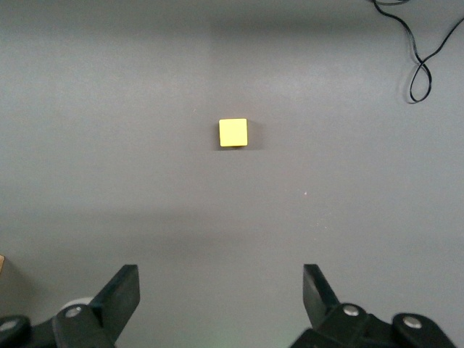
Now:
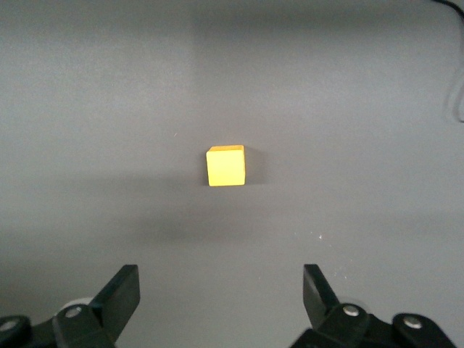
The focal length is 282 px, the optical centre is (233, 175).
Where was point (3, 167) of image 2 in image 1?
[58, 135]
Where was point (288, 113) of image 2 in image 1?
[280, 95]
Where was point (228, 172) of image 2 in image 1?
[234, 134]
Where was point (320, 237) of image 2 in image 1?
[305, 193]
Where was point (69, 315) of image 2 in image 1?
on the gripper
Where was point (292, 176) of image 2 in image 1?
[283, 143]
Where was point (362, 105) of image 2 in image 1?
[335, 89]
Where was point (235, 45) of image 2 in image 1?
[242, 43]
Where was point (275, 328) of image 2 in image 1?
[269, 271]
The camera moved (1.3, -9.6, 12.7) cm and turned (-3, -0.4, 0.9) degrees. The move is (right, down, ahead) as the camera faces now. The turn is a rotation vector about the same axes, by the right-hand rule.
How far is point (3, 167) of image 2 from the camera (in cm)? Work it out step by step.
In image 1: (58, 135)
Lens distortion: small
Corrected for the turn = (58, 135) rotated by (3, 0.4, -0.9) degrees = (59, 123)
Disparity in x = 59 − 3 = 56 px
Pixels from centre = 59 − 233 = -174 px
Depth = (focal length × move right − pixels from centre × move ahead) ÷ disparity = (282 × 1.3 − (-174) × 12.7) ÷ 56 = (366.6 − (-2209.8)) ÷ 56 = 2576.4 ÷ 56 = 46.0 cm
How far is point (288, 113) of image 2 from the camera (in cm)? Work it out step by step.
In image 1: (280, 95)
Lens distortion: small
Corrected for the turn = (280, 95) rotated by (3, 0.4, -0.9) degrees = (281, 78)
Disparity in y = 78 − 113 = -35 px
Pixels from centre = 78 − 175 = -97 px
Depth = (focal length × move down − pixels from centre × move ahead) ÷ disparity = (282 × (-9.6) − (-97) × 12.7) ÷ (-35) = (-2707.2 − (-1231.9)) ÷ (-35) = -1475.3 ÷ (-35) = 42.2 cm
